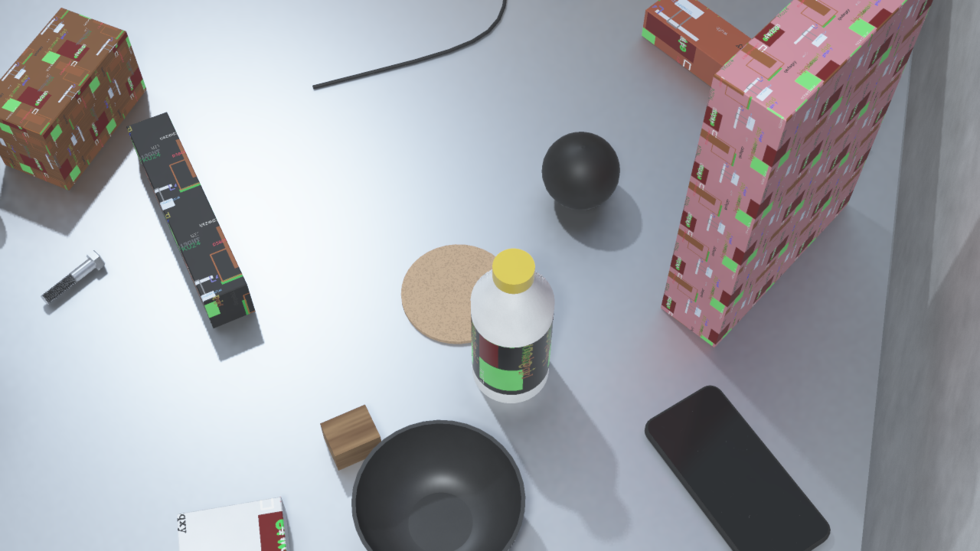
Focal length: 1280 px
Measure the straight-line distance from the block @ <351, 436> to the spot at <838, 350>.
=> 39.9 cm.
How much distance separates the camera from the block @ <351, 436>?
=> 96.8 cm.
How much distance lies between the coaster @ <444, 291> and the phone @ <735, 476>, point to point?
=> 27.9 cm.
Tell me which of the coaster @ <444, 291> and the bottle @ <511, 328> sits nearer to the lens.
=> The bottle.
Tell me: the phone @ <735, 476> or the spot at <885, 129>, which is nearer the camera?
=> The phone @ <735, 476>.
